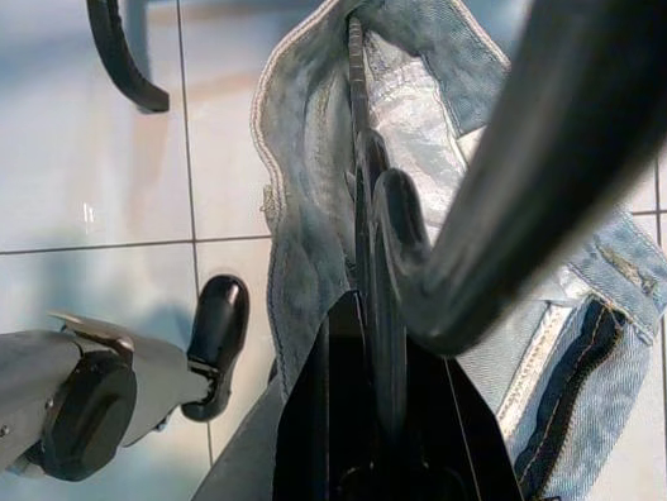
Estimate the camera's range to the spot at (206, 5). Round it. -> 62cm.
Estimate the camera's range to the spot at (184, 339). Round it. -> 66cm.
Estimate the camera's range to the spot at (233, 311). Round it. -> 63cm.
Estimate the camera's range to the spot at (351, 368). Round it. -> 8cm.
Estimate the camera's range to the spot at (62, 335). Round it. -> 34cm.
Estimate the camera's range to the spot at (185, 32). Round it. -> 63cm.
